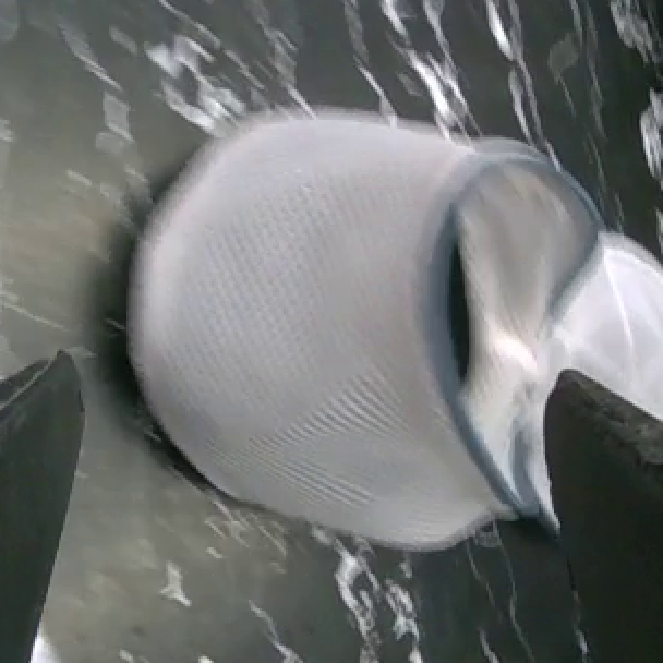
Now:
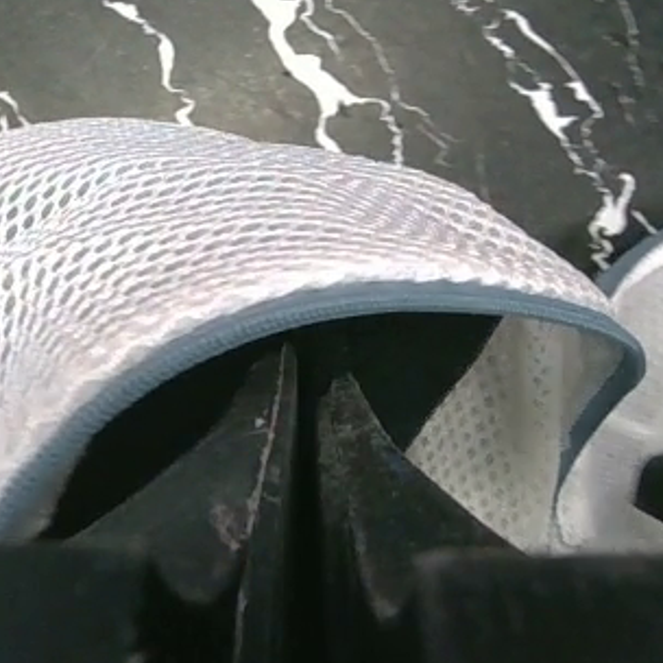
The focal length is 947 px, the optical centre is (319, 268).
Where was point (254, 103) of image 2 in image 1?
hidden
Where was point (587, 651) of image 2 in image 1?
on the gripper
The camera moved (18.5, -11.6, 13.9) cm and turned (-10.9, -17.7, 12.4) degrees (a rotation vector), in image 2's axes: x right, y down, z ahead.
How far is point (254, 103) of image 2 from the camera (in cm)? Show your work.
Same point in image 1: hidden, so can't triangulate
Depth ≈ 27.1 cm
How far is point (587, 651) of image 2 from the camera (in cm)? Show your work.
Same point in image 1: it moves with the camera, so can't triangulate
Depth ≈ 3.1 cm
